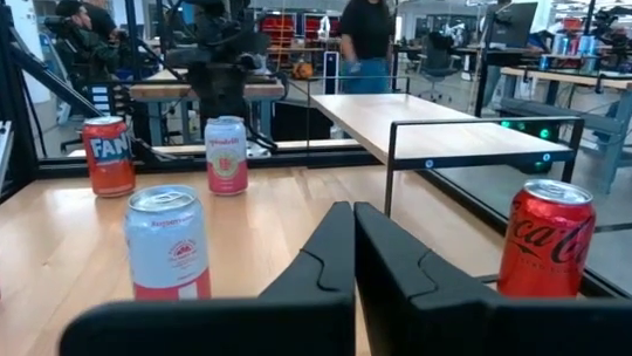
In which direction and by how much should the end effector translate sideways to align with the red can at pixel (551, 219)?
[a] 18.6 centimetres left [b] 18.6 centimetres right
[b] 18.6 centimetres right
How far forward until the jaws are level with the red can at pixel (551, 219)?
[a] 10.0 centimetres [b] 32.3 centimetres [c] 18.0 centimetres [d] 5.6 centimetres
[c] 18.0 centimetres
